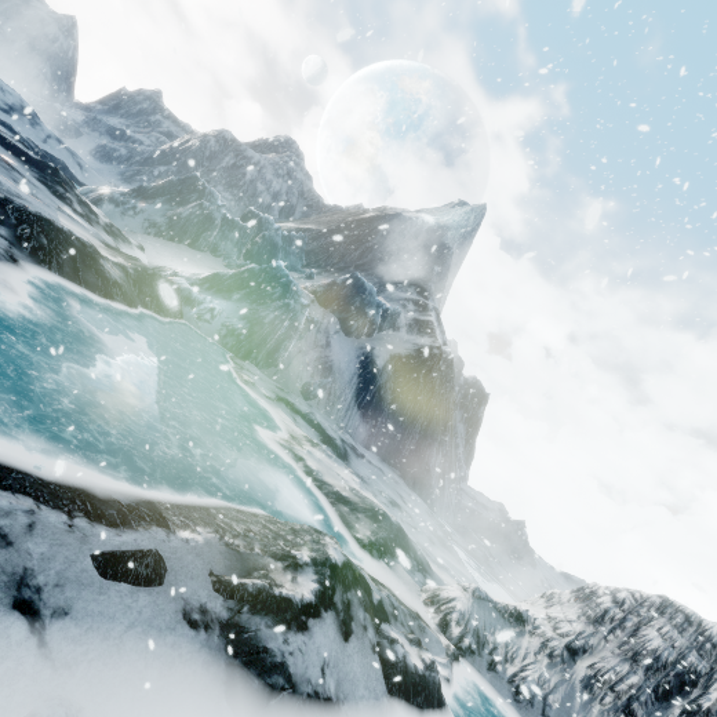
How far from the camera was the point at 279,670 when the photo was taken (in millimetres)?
5016

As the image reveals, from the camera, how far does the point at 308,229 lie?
50748mm

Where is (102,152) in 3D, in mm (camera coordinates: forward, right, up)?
(73091, -41280, 33239)

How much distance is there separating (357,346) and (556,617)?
23.9 m

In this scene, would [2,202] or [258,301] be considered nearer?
[2,202]

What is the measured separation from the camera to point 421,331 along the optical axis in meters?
41.9

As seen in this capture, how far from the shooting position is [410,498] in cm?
2532

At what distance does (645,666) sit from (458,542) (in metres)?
16.2

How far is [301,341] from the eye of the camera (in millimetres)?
30495

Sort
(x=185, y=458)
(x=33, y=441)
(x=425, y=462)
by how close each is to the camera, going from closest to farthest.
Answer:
(x=33, y=441)
(x=185, y=458)
(x=425, y=462)

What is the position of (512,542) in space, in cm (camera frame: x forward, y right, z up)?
(3795, 1349, -1614)

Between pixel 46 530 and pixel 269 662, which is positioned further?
pixel 269 662

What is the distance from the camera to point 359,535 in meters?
12.2

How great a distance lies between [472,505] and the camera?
147 ft

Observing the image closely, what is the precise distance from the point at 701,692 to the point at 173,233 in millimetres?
37459

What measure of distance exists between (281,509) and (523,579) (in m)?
31.7

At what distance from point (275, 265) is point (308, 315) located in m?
4.22

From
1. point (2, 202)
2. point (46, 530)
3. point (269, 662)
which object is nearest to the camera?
point (46, 530)

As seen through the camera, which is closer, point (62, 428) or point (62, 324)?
point (62, 428)

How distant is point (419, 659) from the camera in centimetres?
748

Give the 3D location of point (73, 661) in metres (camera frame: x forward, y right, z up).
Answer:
(3.59, -2.34, -2.49)

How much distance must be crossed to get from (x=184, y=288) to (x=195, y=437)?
46.9 feet

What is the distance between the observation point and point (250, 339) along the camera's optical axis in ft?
84.0
